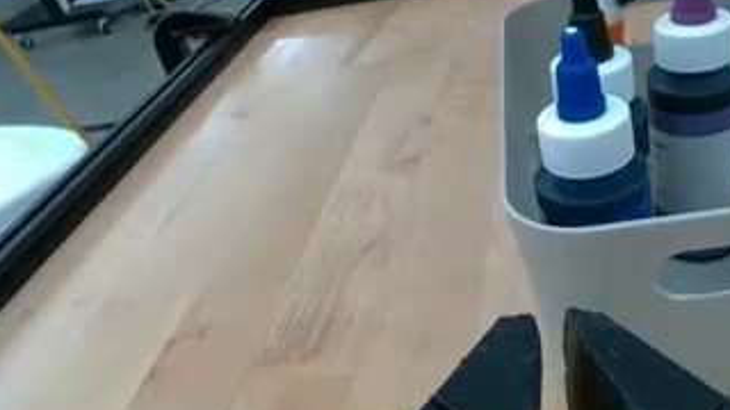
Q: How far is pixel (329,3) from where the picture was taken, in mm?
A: About 721 millimeters from the camera.
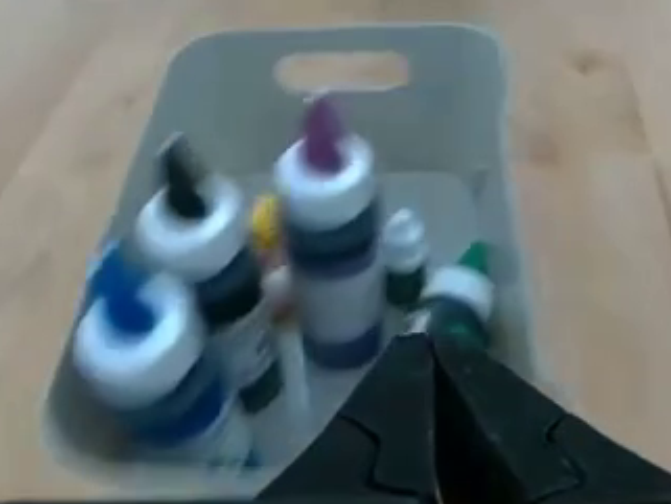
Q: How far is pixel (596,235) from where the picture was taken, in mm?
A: About 305 millimeters from the camera.
